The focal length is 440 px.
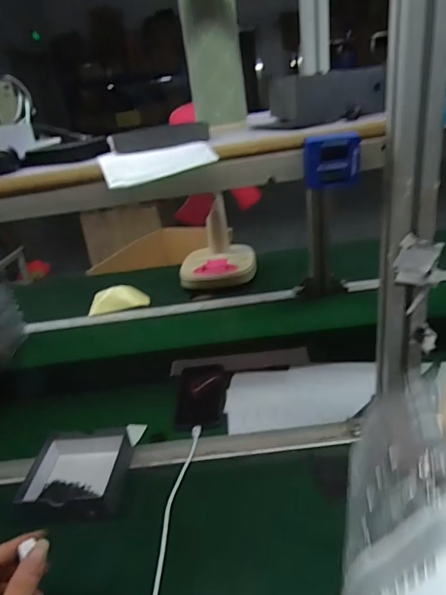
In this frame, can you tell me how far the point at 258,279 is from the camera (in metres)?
1.088

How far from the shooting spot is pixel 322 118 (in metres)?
0.521

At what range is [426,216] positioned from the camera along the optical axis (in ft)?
1.486

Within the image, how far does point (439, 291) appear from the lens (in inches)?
36.01

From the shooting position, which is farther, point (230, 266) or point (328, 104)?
point (230, 266)

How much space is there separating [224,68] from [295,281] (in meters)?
0.562

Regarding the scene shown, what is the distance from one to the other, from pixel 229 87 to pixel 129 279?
27.10 inches

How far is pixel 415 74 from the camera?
0.399 meters

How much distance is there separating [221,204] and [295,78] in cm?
64.2

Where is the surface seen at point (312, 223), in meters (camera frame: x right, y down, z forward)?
(0.186, -0.155, 0.923)

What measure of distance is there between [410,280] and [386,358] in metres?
0.106

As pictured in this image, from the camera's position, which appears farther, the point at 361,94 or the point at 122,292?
the point at 122,292

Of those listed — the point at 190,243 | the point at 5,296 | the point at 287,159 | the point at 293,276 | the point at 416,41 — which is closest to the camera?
the point at 416,41

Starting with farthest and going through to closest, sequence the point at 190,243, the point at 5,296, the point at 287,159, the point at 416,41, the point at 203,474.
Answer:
1. the point at 190,243
2. the point at 5,296
3. the point at 203,474
4. the point at 287,159
5. the point at 416,41

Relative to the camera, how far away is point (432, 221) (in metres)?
0.453

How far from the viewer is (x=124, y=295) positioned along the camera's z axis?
3.472 ft

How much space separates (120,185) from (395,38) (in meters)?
0.286

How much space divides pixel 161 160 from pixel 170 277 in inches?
29.06

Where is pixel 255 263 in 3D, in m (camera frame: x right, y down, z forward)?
(0.082, -0.086, 1.108)

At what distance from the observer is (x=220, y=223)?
1.160 metres

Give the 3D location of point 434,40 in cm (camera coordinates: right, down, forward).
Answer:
(18.5, -22.5, 38.7)

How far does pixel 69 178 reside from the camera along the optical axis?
0.468 m

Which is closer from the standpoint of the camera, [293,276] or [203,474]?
[203,474]
